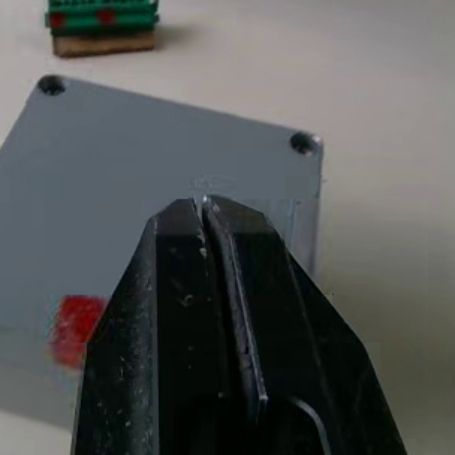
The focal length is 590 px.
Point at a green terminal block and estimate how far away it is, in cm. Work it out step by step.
Pixel: (105, 14)
Edge pixels: (45, 19), (156, 9)
Apparent size = √((156 - 45)² + (19 - 9)²) = 111 px
Real size ≈ 4.8 cm
Depth = focal length · real size / apparent size = 590 · 4.8 / 111 = 25.5 cm
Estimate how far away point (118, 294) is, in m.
0.07
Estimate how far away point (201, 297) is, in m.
0.07
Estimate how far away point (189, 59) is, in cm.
26.1
